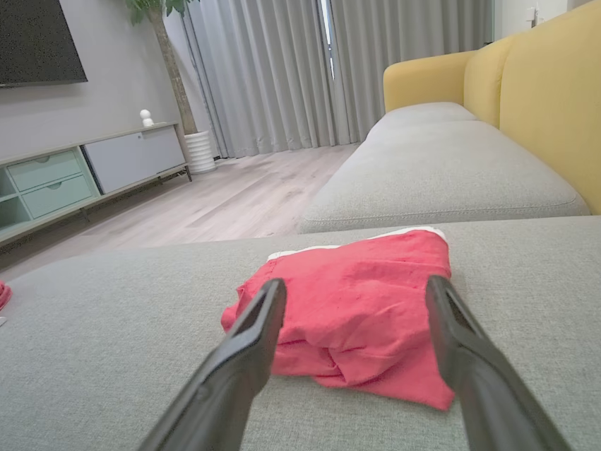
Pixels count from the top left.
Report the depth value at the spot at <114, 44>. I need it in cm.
309.3
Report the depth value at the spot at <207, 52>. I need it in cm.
391.9
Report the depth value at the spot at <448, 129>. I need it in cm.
126.1
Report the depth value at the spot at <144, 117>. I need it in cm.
311.6
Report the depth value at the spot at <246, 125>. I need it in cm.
406.2
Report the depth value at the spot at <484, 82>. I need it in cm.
163.5
